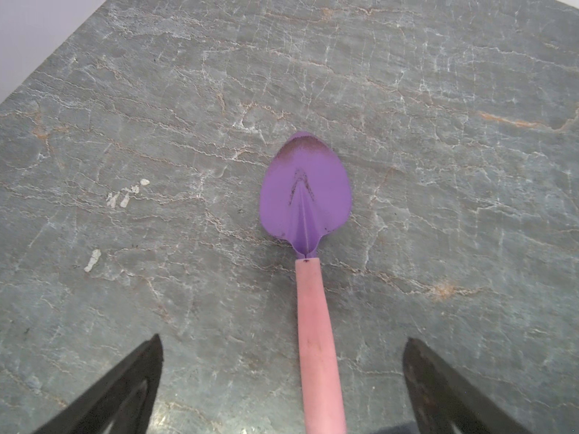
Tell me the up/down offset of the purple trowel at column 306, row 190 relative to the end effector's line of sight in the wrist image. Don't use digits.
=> Two centimetres up
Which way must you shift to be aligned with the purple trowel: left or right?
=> Right
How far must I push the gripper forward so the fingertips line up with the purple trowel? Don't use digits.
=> Eleven centimetres
